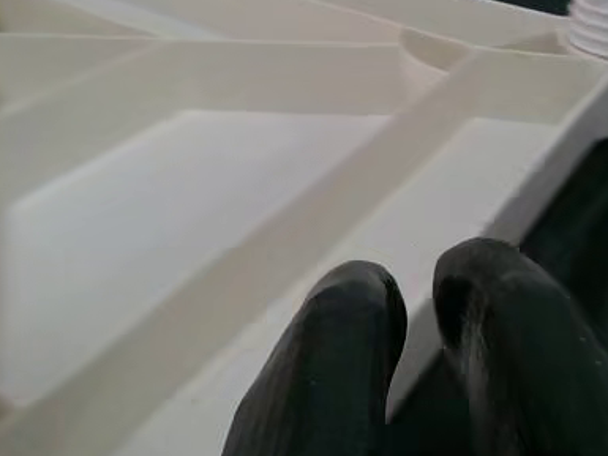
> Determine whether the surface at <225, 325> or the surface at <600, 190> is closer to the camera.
The surface at <225, 325>
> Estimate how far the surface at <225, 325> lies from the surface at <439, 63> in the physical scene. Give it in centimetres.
14.3 cm
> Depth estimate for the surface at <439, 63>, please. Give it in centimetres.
24.5 cm
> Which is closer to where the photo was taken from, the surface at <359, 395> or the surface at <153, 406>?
The surface at <359, 395>
